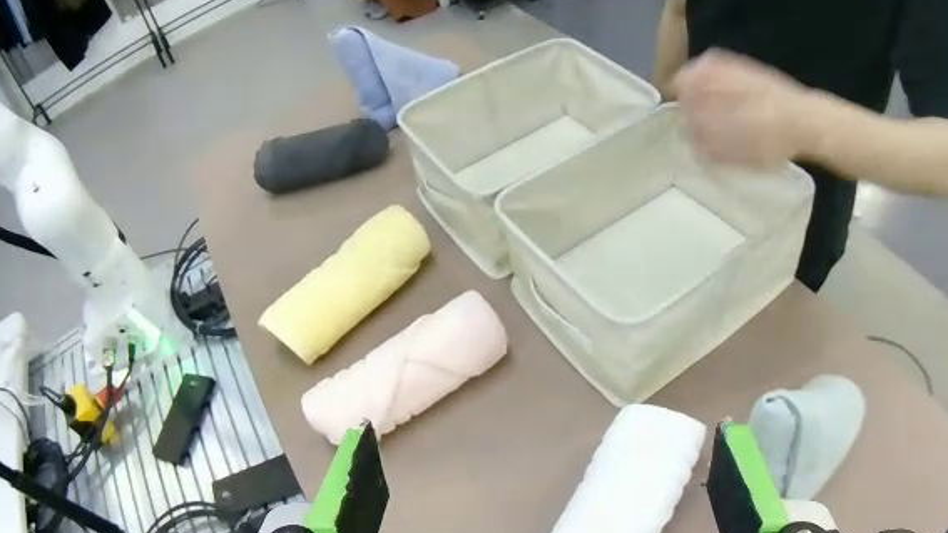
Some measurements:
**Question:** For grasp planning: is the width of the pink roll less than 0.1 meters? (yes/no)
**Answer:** yes

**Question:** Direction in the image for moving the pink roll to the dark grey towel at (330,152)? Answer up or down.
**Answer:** up

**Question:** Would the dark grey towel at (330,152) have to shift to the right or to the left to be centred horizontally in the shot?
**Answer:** right

